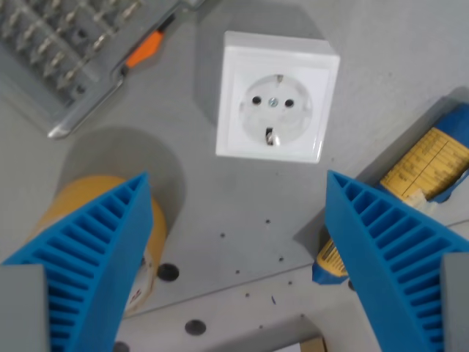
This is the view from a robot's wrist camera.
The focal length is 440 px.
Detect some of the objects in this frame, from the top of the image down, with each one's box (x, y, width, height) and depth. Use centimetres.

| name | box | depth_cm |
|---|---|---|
| grey metal bit case | [0, 0, 180, 139] | 26.0 |
| white power socket | [216, 32, 124, 131] | 25.4 |
| blue and yellow tube | [313, 104, 156, 181] | 28.1 |

